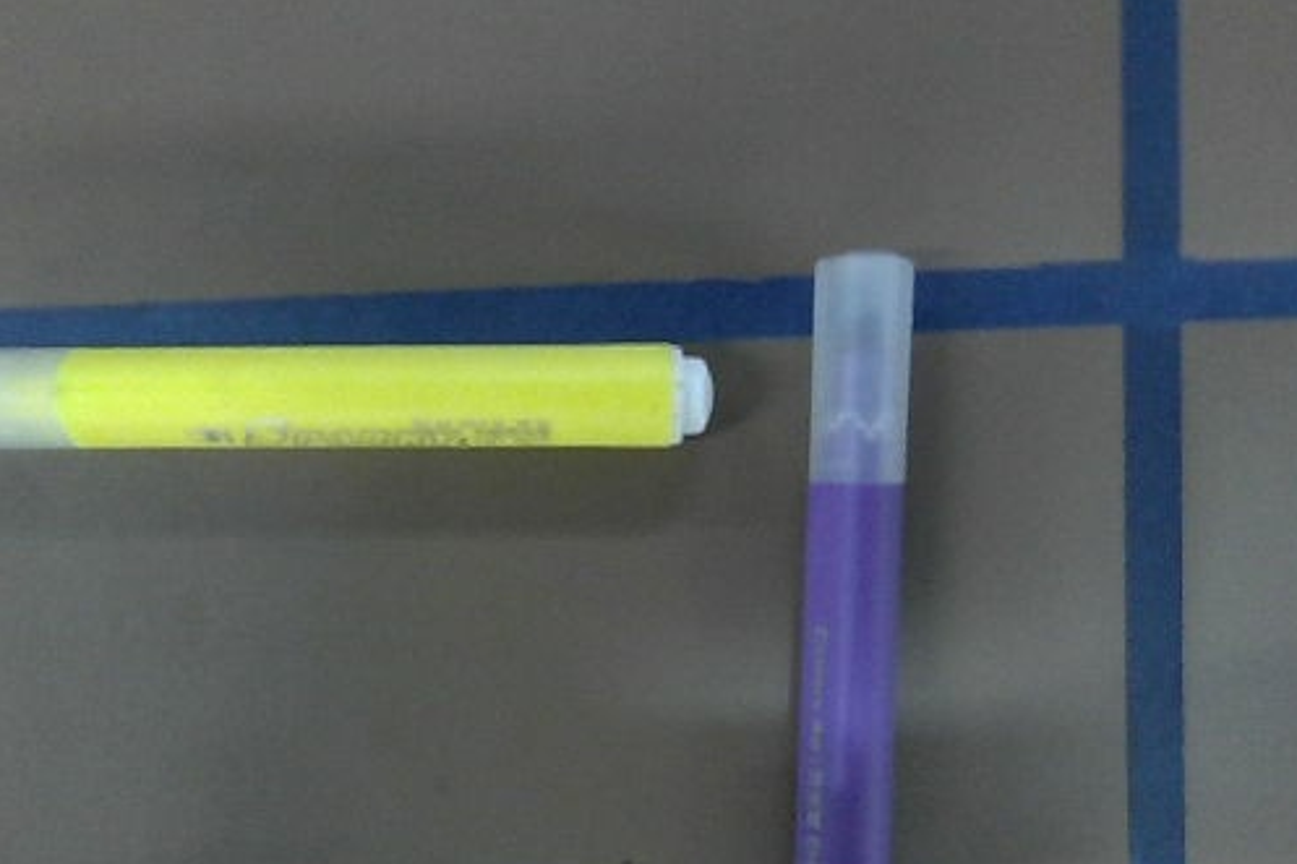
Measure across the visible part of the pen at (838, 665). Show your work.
Actual size ~ 1.5 cm
Edges: (802, 664), (896, 668)
Size in pixels = sqrt((896 - 802)**2 + (668 - 664)**2) = 94 px
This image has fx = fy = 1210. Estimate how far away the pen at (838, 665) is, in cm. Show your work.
Distance from the camera = focal length * actual size / size in pixels = 1210 * 1.5 / 94 = 19.3 cm
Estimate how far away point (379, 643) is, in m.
0.196
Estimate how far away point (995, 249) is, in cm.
19.3
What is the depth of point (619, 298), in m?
0.192
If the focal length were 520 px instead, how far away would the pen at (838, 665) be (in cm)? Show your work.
Distance from the camera = focal length * actual size / size in pixels = 520 * 1.5 / 94 = 8.3 cm
